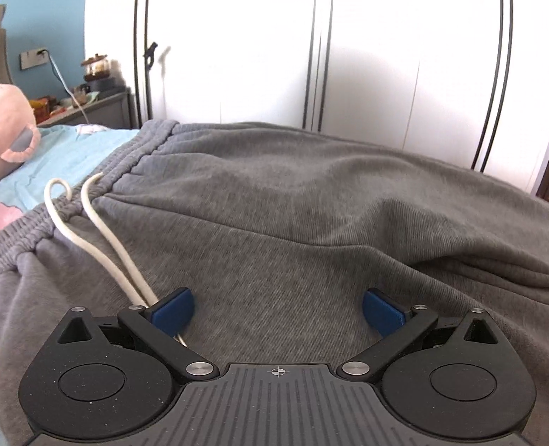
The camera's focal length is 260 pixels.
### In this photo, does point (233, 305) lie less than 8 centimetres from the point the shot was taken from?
nope

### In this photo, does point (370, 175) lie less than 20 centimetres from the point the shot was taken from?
nope

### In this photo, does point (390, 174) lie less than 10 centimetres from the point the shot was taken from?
nope

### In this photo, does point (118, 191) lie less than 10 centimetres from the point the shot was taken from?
nope

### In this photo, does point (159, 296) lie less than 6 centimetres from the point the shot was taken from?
nope

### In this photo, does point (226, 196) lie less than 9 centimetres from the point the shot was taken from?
nope

